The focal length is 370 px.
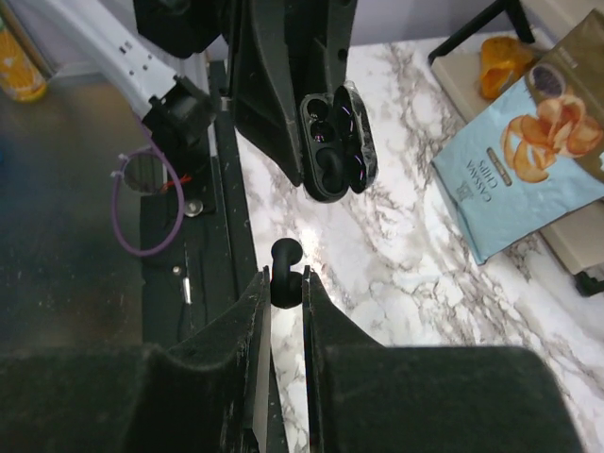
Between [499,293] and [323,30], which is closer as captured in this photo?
[323,30]

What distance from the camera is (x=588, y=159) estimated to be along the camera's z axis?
0.411 m

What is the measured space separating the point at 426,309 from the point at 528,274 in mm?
169

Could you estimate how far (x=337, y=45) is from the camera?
238mm

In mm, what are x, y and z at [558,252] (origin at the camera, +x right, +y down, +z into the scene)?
(370, 35, 534)

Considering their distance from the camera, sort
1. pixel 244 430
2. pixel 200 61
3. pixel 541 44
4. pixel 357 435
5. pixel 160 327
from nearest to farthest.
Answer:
pixel 357 435 < pixel 244 430 < pixel 160 327 < pixel 541 44 < pixel 200 61

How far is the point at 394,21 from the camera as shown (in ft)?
2.519

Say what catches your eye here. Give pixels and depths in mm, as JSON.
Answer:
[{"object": "counter", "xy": [407, 255], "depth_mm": 543}, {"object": "chips bag", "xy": [528, 161], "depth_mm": 464}, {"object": "open case", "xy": [334, 142], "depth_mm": 226}, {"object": "black earbud", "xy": [283, 255], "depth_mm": 147}]

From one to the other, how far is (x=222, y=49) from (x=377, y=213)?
1.551ft

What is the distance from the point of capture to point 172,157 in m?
0.524

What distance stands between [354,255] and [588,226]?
1.148 feet

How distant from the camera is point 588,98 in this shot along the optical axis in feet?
1.369

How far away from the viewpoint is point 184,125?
0.475 meters

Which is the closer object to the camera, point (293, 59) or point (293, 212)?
point (293, 59)

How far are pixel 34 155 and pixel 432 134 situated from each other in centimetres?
67.3

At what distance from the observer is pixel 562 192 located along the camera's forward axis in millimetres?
433

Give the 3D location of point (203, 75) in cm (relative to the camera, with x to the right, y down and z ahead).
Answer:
(-19.4, -29.5, 70.8)

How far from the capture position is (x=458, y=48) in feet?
2.472
